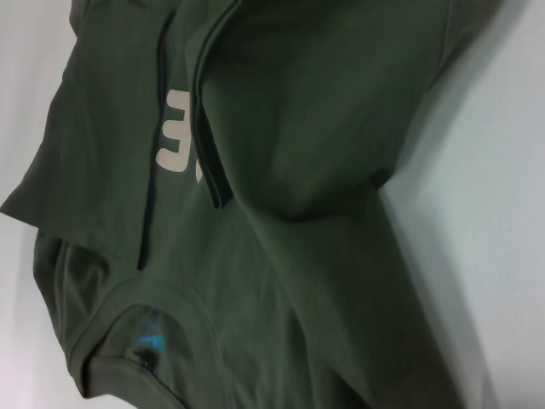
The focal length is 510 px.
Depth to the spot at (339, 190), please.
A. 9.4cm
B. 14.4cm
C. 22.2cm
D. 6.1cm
C
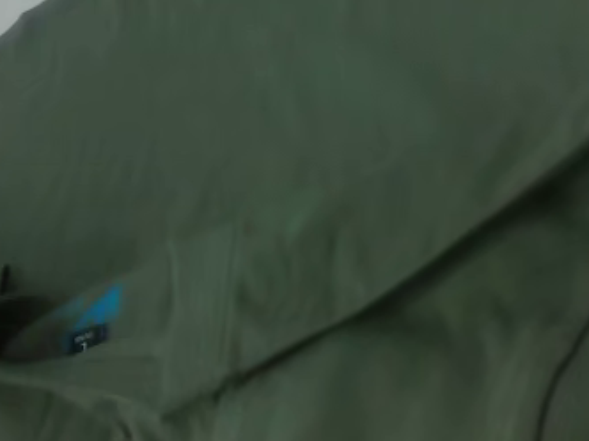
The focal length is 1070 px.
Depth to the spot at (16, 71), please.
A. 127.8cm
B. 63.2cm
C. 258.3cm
B
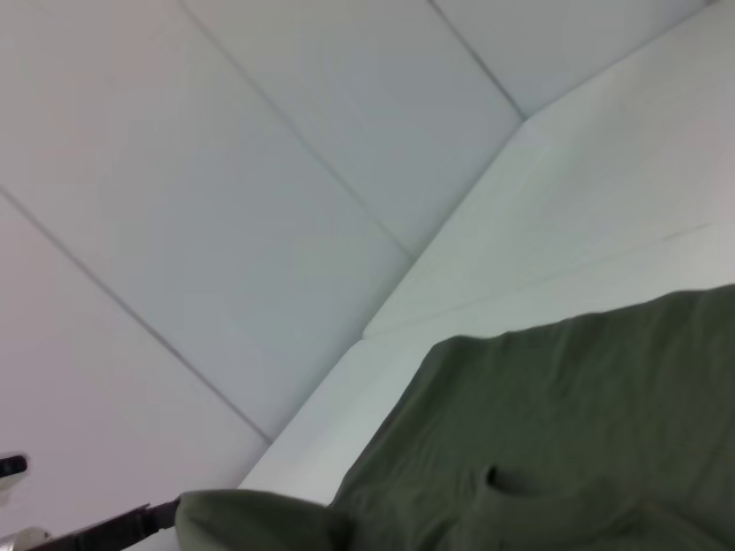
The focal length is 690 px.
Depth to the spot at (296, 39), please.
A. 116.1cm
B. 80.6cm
A
